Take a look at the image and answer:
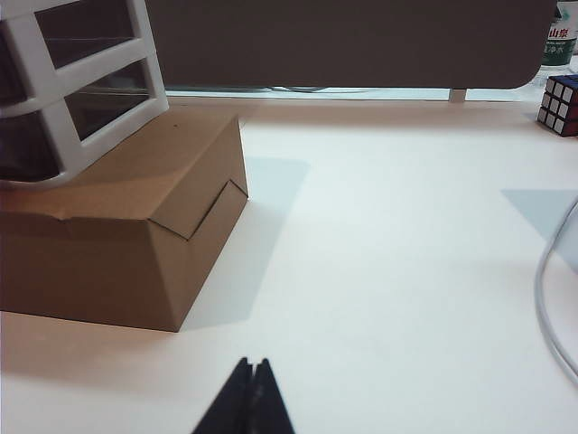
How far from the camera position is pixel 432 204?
39.3 centimetres

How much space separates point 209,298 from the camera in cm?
30.2

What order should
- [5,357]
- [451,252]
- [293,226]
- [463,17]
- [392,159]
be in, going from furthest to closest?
[463,17] → [392,159] → [293,226] → [451,252] → [5,357]

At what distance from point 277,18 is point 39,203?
461 millimetres

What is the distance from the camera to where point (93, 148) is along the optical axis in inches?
11.39

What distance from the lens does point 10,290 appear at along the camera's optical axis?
11.25 inches

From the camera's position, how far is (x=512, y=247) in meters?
0.334

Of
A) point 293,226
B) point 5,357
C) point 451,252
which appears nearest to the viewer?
point 5,357

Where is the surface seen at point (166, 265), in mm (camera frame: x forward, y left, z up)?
(253, 79, -31)

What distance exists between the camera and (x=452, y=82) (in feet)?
1.933

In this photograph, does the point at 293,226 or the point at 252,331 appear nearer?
the point at 252,331

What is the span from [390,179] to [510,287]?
0.573ft

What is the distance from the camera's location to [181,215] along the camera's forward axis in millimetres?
267

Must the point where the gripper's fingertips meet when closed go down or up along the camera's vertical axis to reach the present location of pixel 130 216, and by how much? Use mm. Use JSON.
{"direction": "up", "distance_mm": 37}

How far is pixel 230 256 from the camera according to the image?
0.342m

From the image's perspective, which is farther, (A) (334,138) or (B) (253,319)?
(A) (334,138)

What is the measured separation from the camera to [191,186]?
280mm

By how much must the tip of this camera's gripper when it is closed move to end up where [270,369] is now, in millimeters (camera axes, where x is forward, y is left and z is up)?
(150, 5, -54)

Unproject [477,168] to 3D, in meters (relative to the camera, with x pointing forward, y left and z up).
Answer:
(0.447, -0.199, 0.051)

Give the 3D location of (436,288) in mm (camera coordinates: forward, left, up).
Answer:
(300, -104, -53)

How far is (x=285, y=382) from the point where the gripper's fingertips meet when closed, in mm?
158

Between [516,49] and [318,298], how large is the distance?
1.524 feet

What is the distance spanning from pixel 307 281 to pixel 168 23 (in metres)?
0.516

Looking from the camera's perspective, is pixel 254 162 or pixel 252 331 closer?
pixel 252 331

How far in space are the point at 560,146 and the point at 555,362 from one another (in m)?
0.331

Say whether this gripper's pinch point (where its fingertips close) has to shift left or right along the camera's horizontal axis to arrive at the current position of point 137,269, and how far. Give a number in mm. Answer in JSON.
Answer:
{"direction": "left", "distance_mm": 86}

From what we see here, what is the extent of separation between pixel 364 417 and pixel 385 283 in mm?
107
